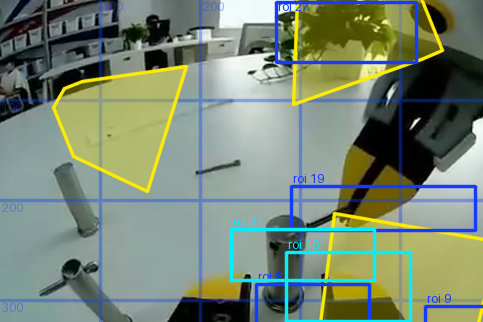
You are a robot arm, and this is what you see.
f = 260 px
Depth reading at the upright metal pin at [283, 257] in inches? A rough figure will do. 5 in
